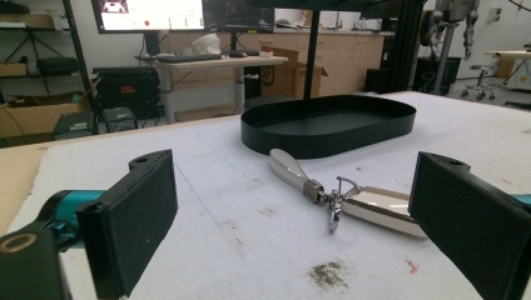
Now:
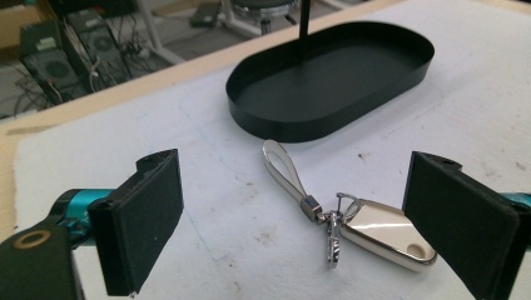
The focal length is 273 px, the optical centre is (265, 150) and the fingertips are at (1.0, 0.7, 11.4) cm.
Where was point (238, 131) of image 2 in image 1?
[248, 151]
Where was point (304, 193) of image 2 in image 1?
[307, 178]
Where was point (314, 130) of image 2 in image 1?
[316, 147]
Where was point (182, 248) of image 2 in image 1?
[186, 214]
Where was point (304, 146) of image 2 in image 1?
[307, 161]
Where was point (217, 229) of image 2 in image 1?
[222, 204]
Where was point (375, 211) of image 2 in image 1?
[375, 195]
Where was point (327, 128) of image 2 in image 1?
[327, 151]
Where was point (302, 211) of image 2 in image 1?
[305, 196]
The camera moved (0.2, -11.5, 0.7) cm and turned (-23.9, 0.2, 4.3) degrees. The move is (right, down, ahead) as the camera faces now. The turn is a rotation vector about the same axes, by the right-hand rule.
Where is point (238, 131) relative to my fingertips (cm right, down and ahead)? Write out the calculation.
In image 1: (248, 151)
Lens distortion: small
With the camera's turn undone = (248, 151) rotated by (23.9, -0.2, -4.3) degrees = (241, 32)
Shift in y = 32 − 131 = -99 px
Pixels from centre = 32 − 150 = -118 px
Depth = (focal length × move down − pixels from centre × move ahead) / shift = (273 × (-11.5) − (-118) × 0.7) / (-99) = (-3139.5 − (-82.6)) / (-99) = -3056.9 / (-99) = 30.9 cm
Right of the camera = (x − centre x) × depth / focal length = (238 − 265) × 30.9 / 273 = -3.1 cm
Down from the camera = (y − centre y) × depth / focal length = (131 − 150) × 30.9 / 273 = -2.2 cm
From the fingertips = (right, down, depth) − fingertips = (-3.1, -2.2, 30.9) − (1.0, 0.7, 11.4) = (-4.1, -2.9, 19.5) cm
If I closed now, would that point be between the fingertips? no
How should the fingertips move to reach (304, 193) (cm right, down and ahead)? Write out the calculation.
In image 1: (307, 178)
Lens distortion: small
With the camera's turn undone = (307, 178) rotated by (23.9, -0.2, -4.3) degrees = (306, 58)
Shift in y = 58 − 193 = -135 px
Pixels from centre = 58 − 150 = -92 px
Depth = (focal length × move down − pixels from centre × move ahead) / shift = (273 × (-11.5) − (-92) × 0.7) / (-135) = (-3139.5 − (-64.4)) / (-135) = -3075.1 / (-135) = 22.8 cm
Right of the camera = (x − centre x) × depth / focal length = (304 − 265) × 22.8 / 273 = 3.3 cm
Down from the camera = (y − centre y) × depth / focal length = (193 − 150) × 22.8 / 273 = 3.6 cm
From the fingertips = (right, down, depth) − fingertips = (3.3, 3.6, 22.8) − (1.0, 0.7, 11.4) = (2.3, 2.9, 11.4) cm
If I closed now, would that point be between the fingertips? no
